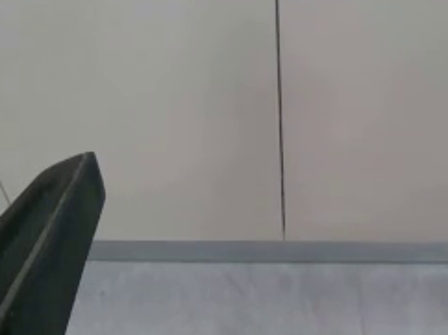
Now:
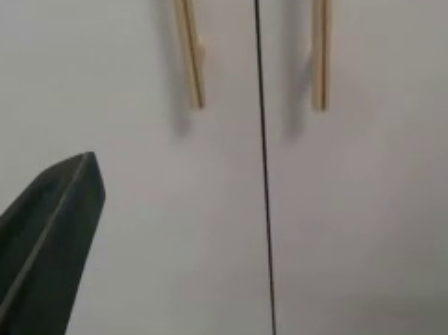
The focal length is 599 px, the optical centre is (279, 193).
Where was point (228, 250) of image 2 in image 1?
[252, 79]
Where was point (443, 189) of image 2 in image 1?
[395, 26]
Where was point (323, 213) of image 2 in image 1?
[316, 46]
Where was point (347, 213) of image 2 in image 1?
[332, 46]
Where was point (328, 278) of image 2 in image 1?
[321, 105]
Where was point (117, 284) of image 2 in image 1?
[173, 110]
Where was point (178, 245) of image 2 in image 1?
[218, 74]
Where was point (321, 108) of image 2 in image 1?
out of view
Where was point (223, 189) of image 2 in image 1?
[250, 26]
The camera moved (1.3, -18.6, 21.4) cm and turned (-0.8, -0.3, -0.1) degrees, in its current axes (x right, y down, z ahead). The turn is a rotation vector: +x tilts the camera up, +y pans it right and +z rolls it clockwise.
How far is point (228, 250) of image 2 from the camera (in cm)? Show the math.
Same point in image 1: (252, 79)
Lens distortion: small
With the camera's turn undone = (252, 79) rotated by (0.8, 0.3, 0.1) degrees = (255, 70)
Disparity in y = 70 − 250 = -180 px
Pixels from centre = 70 − 193 = -123 px
Depth = (focal length × move down − pixels from centre × move ahead) / disparity = (599 × (-18.6) − (-123) × 21.4) / (-180) = (-11141.4 − (-2632.2)) / (-180) = -8509.2 / (-180) = 47.3 cm
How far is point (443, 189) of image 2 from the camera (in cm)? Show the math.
Same point in image 1: (395, 26)
Lens distortion: small
With the camera's turn undone = (395, 26) rotated by (0.8, 0.3, 0.1) degrees = (399, 17)
Disparity in y = 17 − 189 = -172 px
Pixels from centre = 17 − 193 = -176 px
Depth = (focal length × move down − pixels from centre × move ahead) / disparity = (599 × (-18.6) − (-176) × 21.4) / (-172) = (-11141.4 − (-3766.4)) / (-172) = -7375 / (-172) = 42.9 cm
